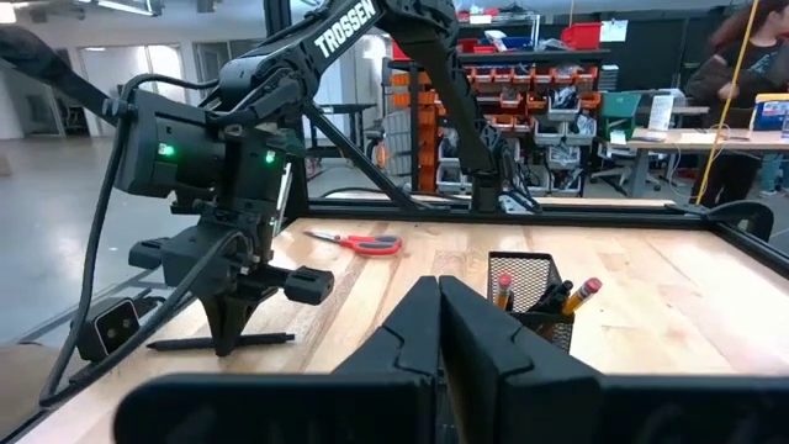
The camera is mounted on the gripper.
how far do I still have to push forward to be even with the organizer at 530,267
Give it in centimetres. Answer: 21.1
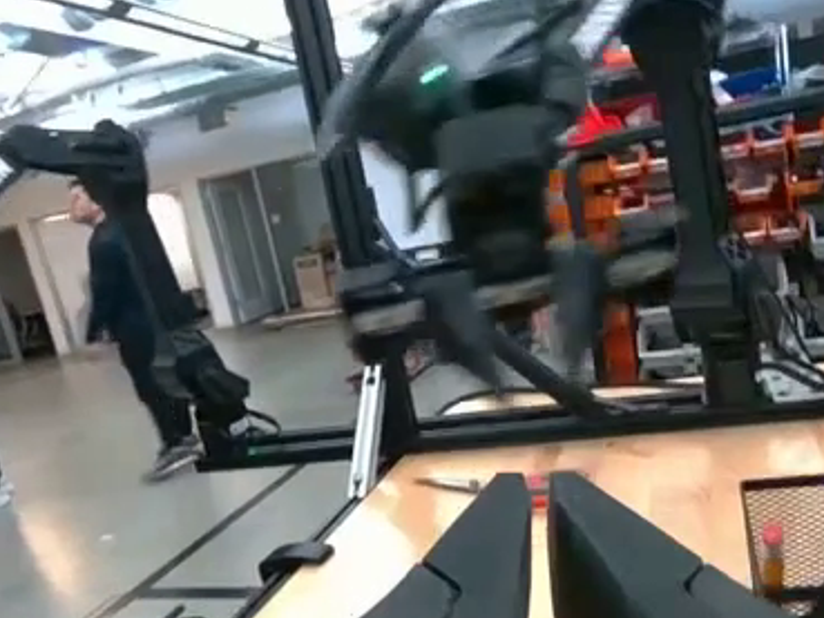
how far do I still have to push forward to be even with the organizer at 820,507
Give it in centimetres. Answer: 20.1
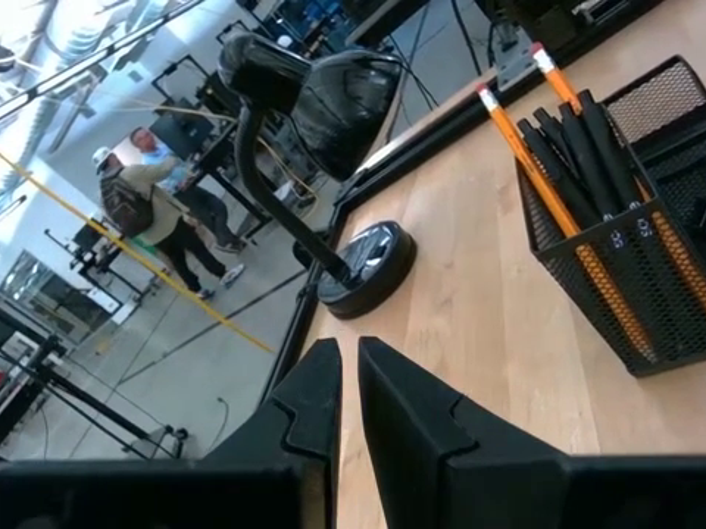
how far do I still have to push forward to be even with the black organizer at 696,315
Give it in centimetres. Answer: 9.8
